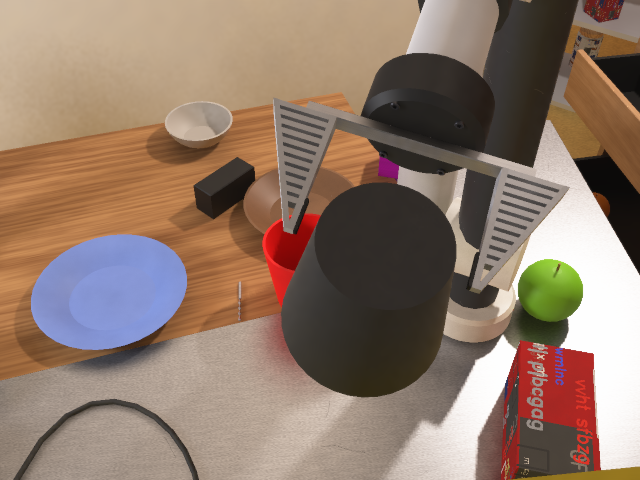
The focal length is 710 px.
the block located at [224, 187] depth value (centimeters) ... 86
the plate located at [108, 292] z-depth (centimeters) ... 79
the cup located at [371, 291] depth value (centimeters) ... 29
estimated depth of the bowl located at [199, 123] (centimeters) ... 101
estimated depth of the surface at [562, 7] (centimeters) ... 48
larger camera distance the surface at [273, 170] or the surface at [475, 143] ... surface at [273, 170]
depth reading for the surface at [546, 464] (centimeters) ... 57
